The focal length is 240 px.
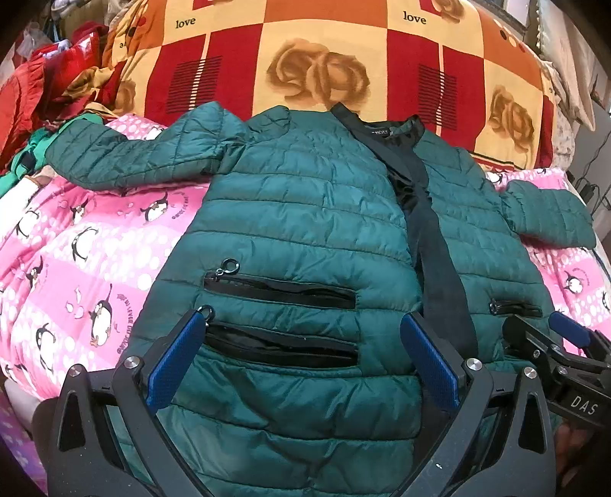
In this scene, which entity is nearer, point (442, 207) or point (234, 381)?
point (234, 381)

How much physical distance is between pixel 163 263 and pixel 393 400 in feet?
0.694

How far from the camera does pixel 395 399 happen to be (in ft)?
0.381

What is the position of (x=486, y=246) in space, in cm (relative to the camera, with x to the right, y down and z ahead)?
(22.5, -0.5, 22.4)

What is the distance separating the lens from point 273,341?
14.2cm

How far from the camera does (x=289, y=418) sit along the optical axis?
0.110 m

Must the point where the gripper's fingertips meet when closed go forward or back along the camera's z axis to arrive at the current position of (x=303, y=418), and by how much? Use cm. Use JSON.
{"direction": "back", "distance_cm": 2.1}

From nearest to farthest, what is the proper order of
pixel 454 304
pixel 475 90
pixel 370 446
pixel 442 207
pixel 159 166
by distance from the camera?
pixel 370 446, pixel 454 304, pixel 159 166, pixel 442 207, pixel 475 90

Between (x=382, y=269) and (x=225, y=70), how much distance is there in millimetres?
483

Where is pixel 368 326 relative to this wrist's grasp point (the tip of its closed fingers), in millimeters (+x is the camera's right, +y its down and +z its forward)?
(45, 16, 19)

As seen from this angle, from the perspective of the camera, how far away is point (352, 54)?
337mm

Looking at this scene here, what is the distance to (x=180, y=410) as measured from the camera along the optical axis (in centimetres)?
10.7

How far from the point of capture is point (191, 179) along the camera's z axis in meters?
0.243

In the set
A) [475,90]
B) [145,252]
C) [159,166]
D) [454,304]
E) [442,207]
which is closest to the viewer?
[454,304]

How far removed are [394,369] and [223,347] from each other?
0.364ft

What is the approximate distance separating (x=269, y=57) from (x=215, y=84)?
12.3cm

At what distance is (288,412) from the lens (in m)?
0.112

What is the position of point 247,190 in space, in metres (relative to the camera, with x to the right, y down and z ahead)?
(-0.056, -0.060, 0.227)

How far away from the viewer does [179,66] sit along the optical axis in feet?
1.163

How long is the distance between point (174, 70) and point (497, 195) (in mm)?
701

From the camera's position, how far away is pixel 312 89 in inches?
14.72

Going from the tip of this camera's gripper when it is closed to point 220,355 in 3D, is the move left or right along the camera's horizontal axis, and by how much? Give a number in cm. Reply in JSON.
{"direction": "left", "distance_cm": 5.2}

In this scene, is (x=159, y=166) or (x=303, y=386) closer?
(x=303, y=386)

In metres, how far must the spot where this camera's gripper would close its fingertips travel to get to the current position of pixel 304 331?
0.024

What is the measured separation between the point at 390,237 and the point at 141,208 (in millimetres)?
288

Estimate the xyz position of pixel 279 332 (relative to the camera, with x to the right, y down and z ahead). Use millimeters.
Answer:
(-15, 53, 146)

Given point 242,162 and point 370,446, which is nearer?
point 370,446
